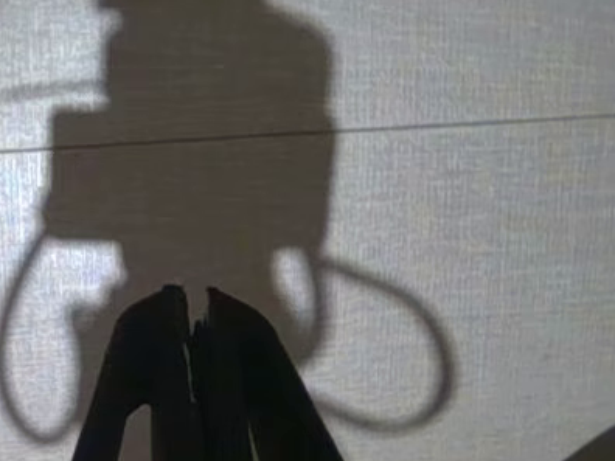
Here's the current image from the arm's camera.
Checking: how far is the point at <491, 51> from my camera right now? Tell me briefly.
I'd estimate 20 inches.
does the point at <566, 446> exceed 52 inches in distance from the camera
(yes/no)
no
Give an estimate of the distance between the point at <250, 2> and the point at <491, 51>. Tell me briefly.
4 inches or so.
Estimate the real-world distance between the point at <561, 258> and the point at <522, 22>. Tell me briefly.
I get 4 inches.
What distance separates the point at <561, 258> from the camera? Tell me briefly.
21 inches from the camera.
